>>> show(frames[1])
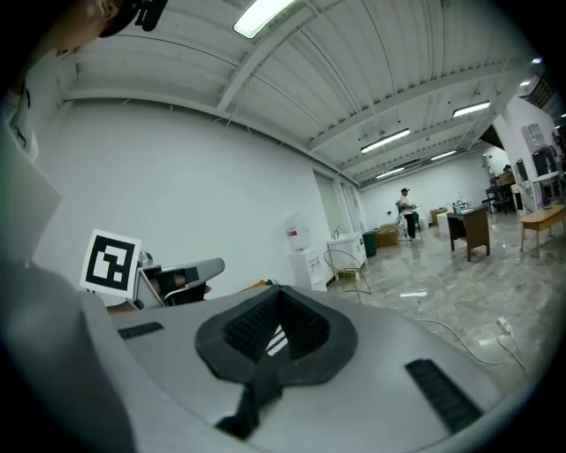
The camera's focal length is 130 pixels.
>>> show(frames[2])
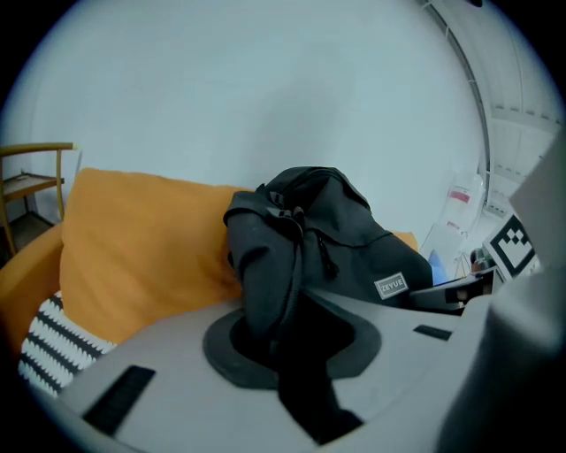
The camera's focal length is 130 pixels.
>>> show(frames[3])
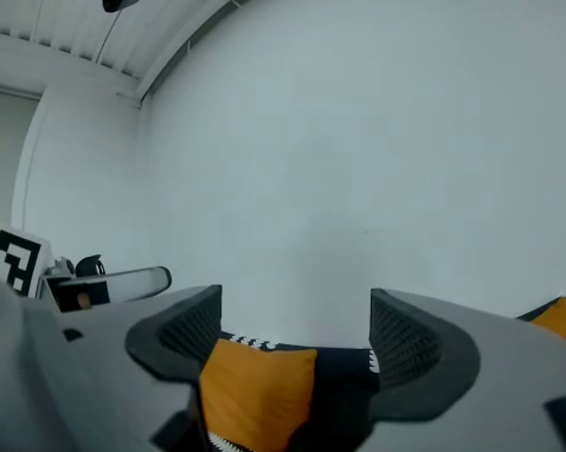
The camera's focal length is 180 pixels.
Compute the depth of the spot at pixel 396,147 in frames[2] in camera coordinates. 1.4 feet
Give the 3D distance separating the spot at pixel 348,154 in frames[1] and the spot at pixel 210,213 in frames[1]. 12.4 feet
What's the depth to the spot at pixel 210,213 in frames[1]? 3.9 feet
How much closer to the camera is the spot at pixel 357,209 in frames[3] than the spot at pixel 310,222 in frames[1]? 5.9 feet
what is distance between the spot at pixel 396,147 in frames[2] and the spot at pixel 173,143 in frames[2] 2.5 feet
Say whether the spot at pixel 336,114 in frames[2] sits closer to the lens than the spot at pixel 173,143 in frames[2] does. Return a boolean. False
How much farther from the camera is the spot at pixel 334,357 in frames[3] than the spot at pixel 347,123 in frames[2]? 0.5 feet
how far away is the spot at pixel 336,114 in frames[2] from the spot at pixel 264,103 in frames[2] 0.7 feet
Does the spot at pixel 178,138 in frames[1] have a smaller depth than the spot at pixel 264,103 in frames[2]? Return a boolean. False
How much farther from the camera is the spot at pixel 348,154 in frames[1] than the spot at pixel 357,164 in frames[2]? 9.6 feet
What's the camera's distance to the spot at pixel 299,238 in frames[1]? 5.5 feet
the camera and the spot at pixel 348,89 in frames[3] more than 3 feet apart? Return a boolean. False
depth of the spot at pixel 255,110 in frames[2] 0.9 feet
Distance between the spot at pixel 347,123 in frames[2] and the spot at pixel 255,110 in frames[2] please 0.9 feet
